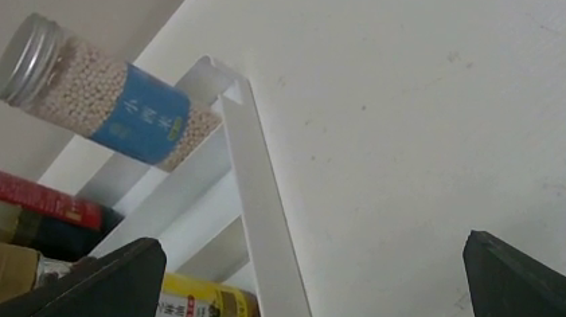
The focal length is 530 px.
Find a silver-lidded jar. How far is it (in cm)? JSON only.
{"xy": [54, 75], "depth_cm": 31.0}
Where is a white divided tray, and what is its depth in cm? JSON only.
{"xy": [213, 212], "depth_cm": 38.4}
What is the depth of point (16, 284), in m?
0.233
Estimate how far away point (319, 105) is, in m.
0.349
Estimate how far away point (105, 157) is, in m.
0.564
